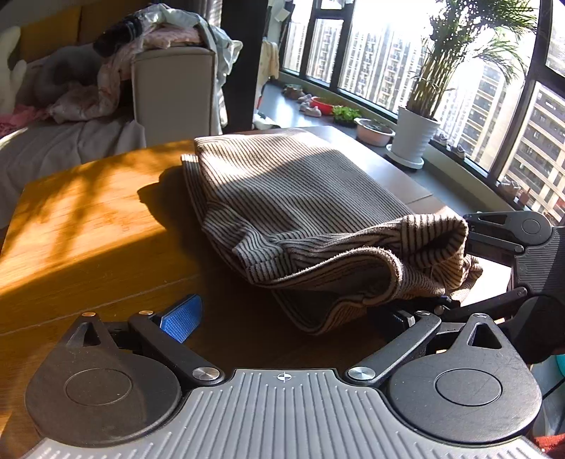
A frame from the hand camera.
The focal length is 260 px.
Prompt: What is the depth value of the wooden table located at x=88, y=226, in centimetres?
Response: 21.9 centimetres, roughly.

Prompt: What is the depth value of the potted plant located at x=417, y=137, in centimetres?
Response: 158.1 centimetres, roughly.

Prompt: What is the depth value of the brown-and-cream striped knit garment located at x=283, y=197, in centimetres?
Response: 23.5 centimetres, roughly.

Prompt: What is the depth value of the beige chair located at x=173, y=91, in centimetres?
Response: 62.1 centimetres, roughly.

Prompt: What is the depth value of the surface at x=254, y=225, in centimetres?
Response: 21.3 centimetres, roughly.

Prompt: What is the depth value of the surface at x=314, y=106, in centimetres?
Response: 241.2 centimetres, roughly.

